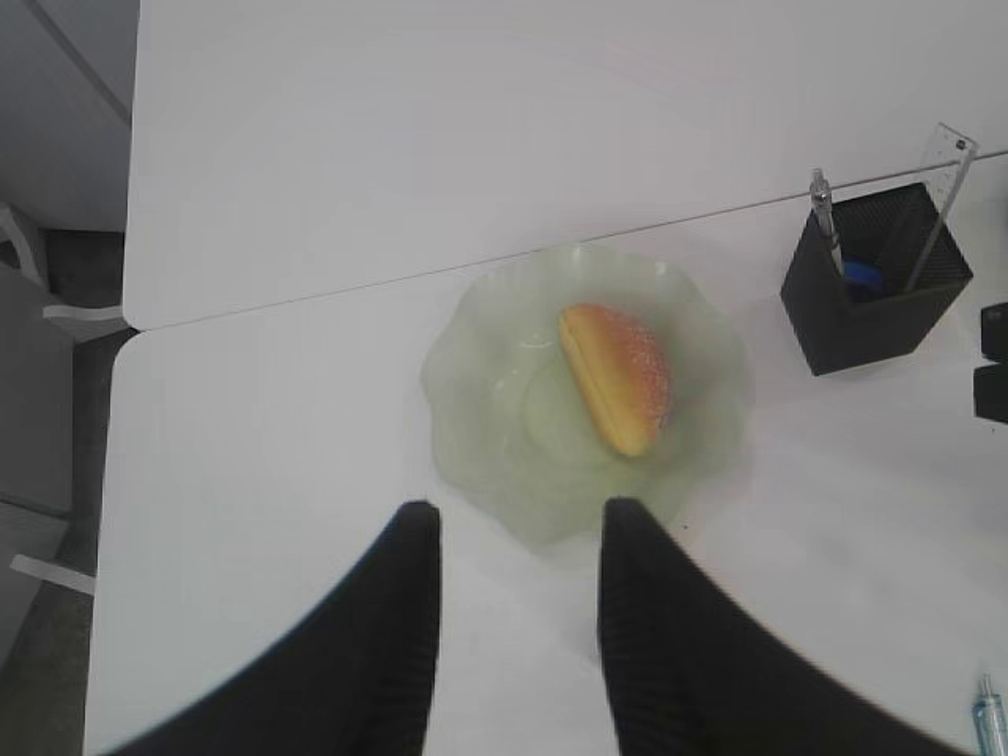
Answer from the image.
(1) is the bread thinner than 1.6 inches across
[1] Yes
[2] No
Solution: 2
(2) What's the overall length of the bread?
[1] 1.0 inches
[2] 0.5 inches
[3] 4.2 inches
[4] 2.0 inches
Solution: 3
